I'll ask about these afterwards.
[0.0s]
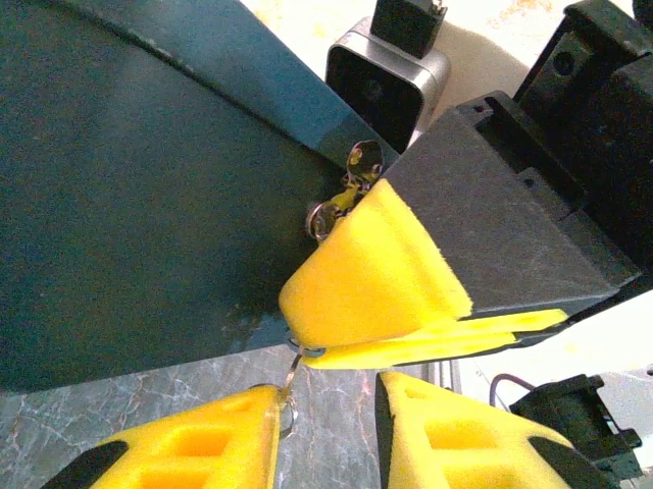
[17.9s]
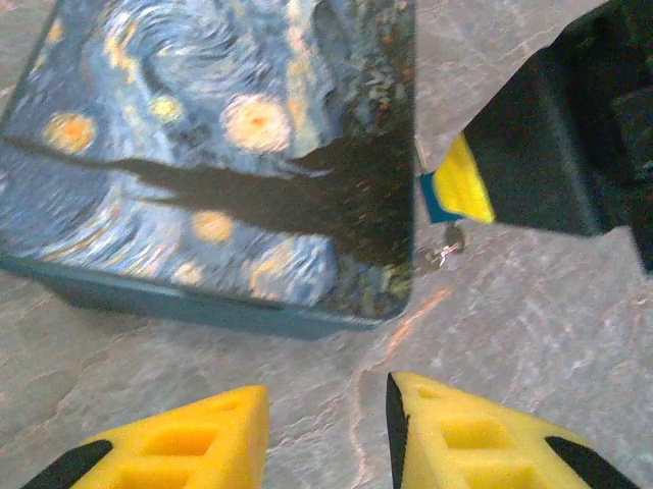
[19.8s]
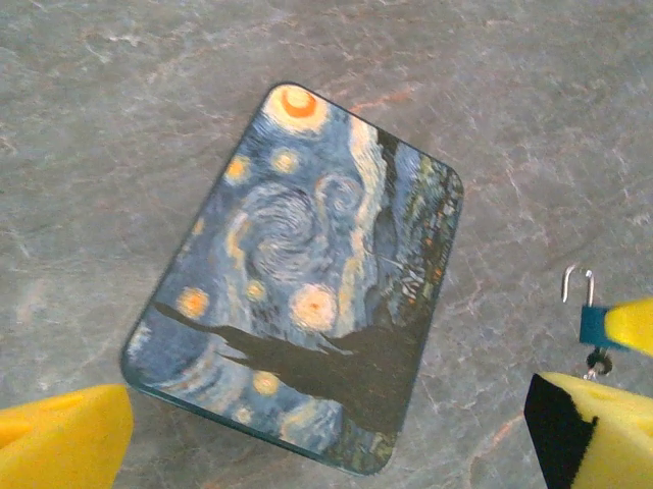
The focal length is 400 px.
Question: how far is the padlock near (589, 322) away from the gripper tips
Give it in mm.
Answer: 218

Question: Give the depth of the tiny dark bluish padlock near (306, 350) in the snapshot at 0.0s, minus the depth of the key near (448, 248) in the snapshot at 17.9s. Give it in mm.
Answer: -137

